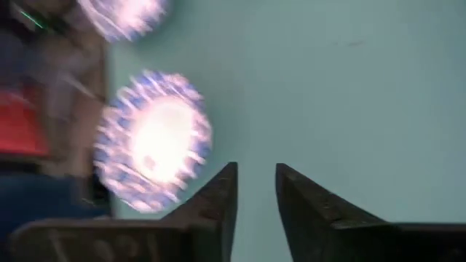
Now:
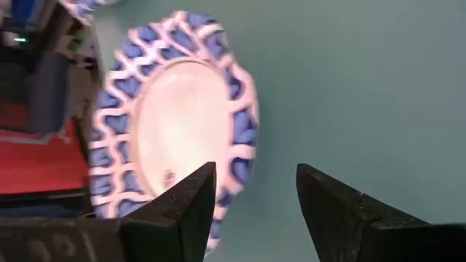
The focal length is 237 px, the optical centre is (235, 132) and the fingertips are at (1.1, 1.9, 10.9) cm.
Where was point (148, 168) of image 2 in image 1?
[137, 154]
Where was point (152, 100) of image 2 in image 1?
[151, 114]
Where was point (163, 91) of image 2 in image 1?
[159, 111]
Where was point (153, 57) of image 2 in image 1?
[159, 90]
